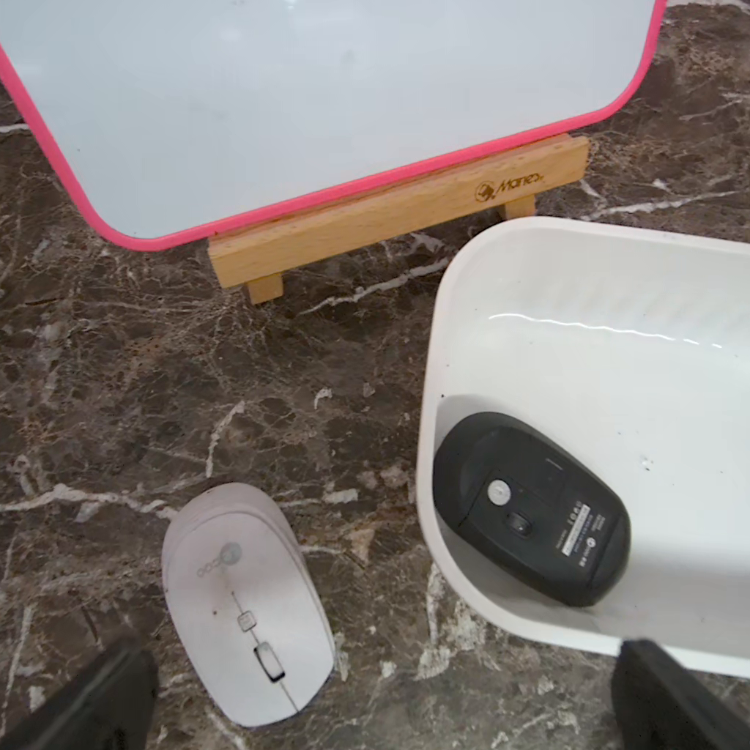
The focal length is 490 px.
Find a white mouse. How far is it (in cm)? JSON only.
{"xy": [240, 592], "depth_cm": 20.7}
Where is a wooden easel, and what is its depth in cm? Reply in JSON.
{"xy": [499, 180], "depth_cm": 23.7}
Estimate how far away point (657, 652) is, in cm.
9.4
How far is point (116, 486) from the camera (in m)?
0.247
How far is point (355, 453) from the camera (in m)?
0.255
